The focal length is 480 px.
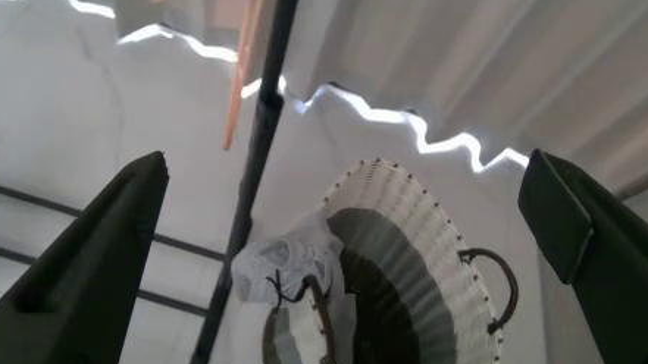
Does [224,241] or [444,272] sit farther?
[224,241]

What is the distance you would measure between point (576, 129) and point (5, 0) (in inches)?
67.86

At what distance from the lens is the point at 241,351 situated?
1102 millimetres

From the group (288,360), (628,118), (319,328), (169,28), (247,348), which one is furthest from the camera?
(169,28)

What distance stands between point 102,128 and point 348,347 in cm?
86.6

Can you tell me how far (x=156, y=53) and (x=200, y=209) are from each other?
541 millimetres

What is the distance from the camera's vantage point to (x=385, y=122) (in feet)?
5.034

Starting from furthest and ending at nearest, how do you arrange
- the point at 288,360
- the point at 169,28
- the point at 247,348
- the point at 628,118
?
the point at 169,28
the point at 628,118
the point at 247,348
the point at 288,360

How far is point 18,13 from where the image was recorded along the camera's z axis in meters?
1.392

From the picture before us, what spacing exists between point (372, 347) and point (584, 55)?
0.853 metres

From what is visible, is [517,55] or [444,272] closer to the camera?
[444,272]

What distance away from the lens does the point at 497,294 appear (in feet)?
4.331

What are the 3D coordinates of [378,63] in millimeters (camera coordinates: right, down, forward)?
(153, -336, 1364)

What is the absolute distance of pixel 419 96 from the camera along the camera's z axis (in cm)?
145.6

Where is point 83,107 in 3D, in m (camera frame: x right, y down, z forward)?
(-0.668, -0.206, 1.301)

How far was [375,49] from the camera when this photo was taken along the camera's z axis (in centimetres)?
131.7

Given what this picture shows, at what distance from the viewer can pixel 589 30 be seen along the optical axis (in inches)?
43.35

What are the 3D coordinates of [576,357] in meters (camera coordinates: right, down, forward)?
(0.617, 0.430, 1.187)

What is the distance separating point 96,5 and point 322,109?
2.530ft

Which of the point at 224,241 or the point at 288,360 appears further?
the point at 224,241

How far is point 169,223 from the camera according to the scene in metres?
1.199

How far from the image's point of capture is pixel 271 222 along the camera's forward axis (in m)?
1.275

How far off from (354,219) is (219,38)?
776 mm
